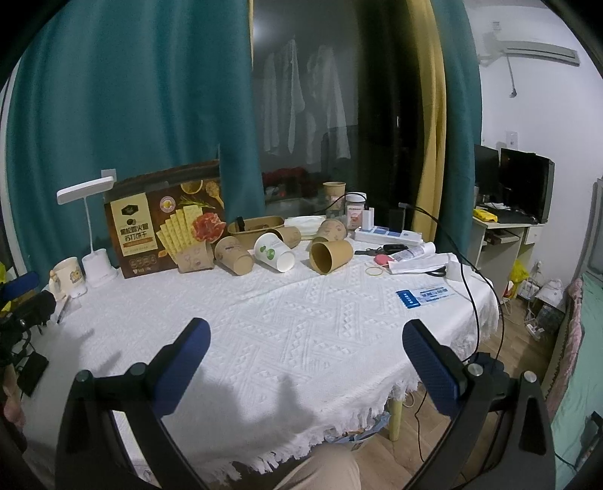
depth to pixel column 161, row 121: 48.9 cm.
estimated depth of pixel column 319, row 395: 24.0 cm.
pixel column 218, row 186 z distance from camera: 53.6 cm.
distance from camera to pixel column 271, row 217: 73.4 cm.
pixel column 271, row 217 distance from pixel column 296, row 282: 32.4 cm.
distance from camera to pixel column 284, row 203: 113.2 cm.
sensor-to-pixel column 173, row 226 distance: 51.8 cm.
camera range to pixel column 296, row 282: 47.6 cm.
